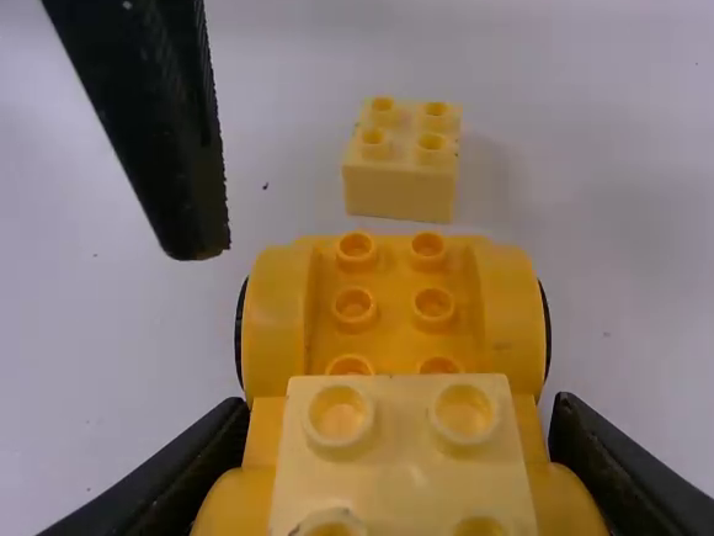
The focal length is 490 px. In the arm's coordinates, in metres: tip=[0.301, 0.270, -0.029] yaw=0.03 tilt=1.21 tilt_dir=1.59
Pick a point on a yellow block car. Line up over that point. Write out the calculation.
Yellow block car: at (394, 320)
Where the gripper would land: (398, 422)
Offset right in the image ~ -0.002 m
Offset up in the image ~ 0.016 m
Image right, in the arm's axes = (cos(yaw), sin(yaw)) = (cos(0.03), sin(0.03)) = (1.000, 0.030)
Image up, in the arm's axes = (-sin(yaw), cos(yaw)) = (-0.030, 1.000)
Move = offset right * image right + offset up * image up = -0.002 * (1.000, 0.030) + 0.016 * (-0.030, 1.000) = (-0.002, 0.016) m
Target = tip + move = (0.301, 0.270) + (-0.002, 0.016) = (0.299, 0.286) m
Length of the move = sqrt((-0.002)**2 + 0.016**2) = 0.016 m
Lined up before the move (within 0.02 m)? 0.016 < 0.02, so yes
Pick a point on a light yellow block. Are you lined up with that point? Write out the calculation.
Light yellow block: at (400, 186)
Where the gripper would land: (398, 422)
Offset right in the image ~ 0.000 m
Offset up in the image ~ 0.069 m
Image right, in the arm's axes = (cos(yaw), sin(yaw)) = (cos(0.03), sin(0.03)) = (1.000, 0.030)
Image up, in the arm's axes = (-sin(yaw), cos(yaw)) = (-0.030, 1.000)
Move = offset right * image right + offset up * image up = 0.000 * (1.000, 0.030) + 0.069 * (-0.030, 1.000) = (-0.002, 0.069) m
Target = tip + move = (0.301, 0.270) + (-0.002, 0.069) = (0.299, 0.339) m
Length of the move = sqrt((-0.002)**2 + 0.069**2) = 0.069 m
Lined up (within 0.02 m)? 0.069 >= 0.02, so no
